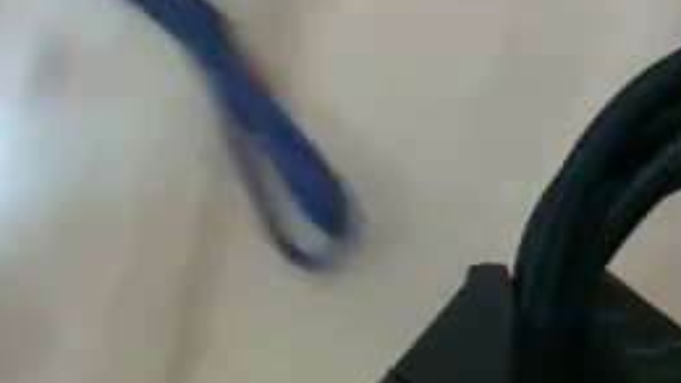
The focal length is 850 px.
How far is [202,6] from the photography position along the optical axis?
24.6 cm

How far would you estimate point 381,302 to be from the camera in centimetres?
21.8

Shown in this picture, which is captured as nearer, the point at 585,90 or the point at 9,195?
the point at 585,90

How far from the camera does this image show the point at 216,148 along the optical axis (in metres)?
0.244

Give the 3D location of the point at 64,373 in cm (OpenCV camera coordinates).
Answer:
(-7.5, 5.0, 24.9)

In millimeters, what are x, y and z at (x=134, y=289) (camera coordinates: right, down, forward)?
(-55, 27, 245)

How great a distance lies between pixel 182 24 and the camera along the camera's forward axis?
0.243 m

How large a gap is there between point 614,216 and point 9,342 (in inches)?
8.20

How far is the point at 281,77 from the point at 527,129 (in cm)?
7.2

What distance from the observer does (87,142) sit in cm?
26.1

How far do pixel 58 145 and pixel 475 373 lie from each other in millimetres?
214

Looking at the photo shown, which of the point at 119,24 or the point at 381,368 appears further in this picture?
the point at 119,24

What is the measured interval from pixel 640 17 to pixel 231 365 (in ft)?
0.456

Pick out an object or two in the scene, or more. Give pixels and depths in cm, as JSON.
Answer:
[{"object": "coil", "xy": [543, 331], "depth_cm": 9.2}]

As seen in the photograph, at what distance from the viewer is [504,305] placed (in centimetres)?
9.1

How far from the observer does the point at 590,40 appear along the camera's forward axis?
8.25 inches

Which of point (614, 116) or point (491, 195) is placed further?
point (491, 195)

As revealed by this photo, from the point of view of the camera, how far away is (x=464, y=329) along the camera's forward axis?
0.085 m
